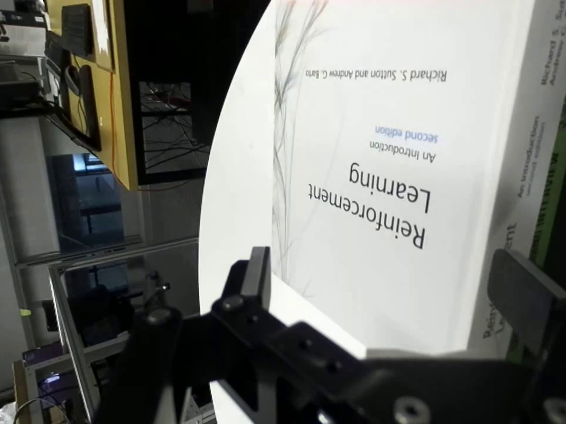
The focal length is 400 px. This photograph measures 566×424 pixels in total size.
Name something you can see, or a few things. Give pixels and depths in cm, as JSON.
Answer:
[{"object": "white book", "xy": [381, 177], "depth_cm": 21.9}]

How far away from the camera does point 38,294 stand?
12.157ft

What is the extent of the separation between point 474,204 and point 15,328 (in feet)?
14.470

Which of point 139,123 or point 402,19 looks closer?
point 402,19

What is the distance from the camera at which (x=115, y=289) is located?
3.660 metres

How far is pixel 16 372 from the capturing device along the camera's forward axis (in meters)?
2.232

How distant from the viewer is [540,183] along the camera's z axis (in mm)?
178

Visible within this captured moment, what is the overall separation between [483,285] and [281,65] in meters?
0.199

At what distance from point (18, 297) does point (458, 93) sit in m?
4.275

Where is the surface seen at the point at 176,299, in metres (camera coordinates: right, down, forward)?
(-0.879, 0.727, 3.390)

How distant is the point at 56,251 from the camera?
12.241 ft

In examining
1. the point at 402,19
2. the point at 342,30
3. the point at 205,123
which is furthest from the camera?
the point at 205,123

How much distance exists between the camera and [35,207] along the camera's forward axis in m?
3.591

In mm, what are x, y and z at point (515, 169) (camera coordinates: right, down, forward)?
(98, -18, 167)

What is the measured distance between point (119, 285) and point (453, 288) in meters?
3.868

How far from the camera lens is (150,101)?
2339mm

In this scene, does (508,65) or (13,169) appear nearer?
(508,65)

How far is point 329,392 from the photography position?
0.253 feet
